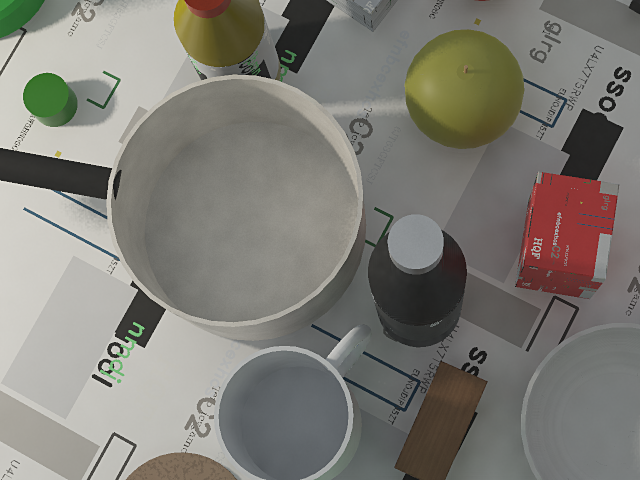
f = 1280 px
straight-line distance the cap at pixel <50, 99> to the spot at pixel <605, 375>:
44.5 cm
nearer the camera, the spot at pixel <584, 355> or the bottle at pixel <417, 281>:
the bottle at pixel <417, 281>
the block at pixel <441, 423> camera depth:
85.4 cm
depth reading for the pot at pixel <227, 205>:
93.3 cm
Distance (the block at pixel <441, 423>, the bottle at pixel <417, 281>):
16.9 cm
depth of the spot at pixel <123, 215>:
87.6 cm
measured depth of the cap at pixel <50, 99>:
93.8 cm
